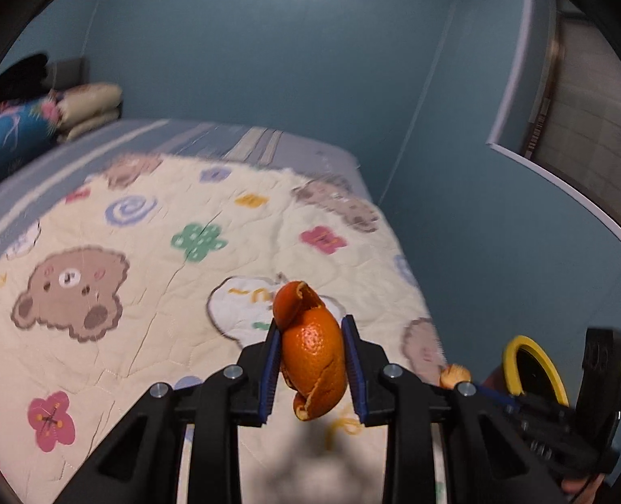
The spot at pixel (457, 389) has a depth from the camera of 0.064 m.
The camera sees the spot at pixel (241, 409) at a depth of 0.062 m.
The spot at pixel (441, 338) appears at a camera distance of 0.790 m.
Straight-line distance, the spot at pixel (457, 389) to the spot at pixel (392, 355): 0.260 m.
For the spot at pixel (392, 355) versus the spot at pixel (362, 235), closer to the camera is the spot at pixel (392, 355).
